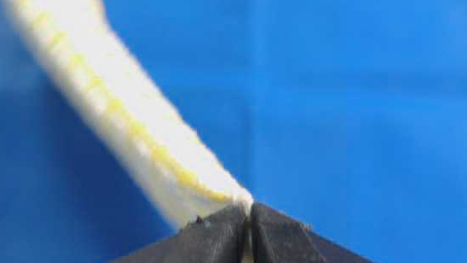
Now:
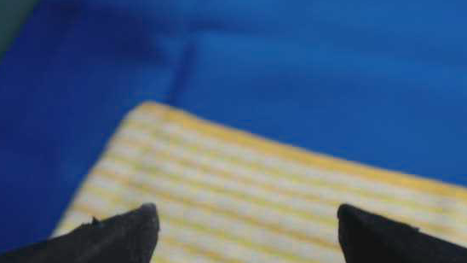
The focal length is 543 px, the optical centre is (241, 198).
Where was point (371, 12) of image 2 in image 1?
out of view
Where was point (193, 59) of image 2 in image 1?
out of view
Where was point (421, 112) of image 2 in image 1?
out of view
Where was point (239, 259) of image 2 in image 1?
out of view
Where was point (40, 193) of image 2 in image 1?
out of view
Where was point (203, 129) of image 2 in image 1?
out of view
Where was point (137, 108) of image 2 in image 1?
out of view
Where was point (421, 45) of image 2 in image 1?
out of view
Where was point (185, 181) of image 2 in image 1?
out of view
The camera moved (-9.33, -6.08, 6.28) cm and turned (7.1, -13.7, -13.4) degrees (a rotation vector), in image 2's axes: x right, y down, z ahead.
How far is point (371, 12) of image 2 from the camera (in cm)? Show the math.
In image 1: out of view, so can't triangulate
Depth by eye ≈ 39.1 cm
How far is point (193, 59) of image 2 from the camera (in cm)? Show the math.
In image 1: out of view, so can't triangulate
Depth by eye ≈ 37.6 cm
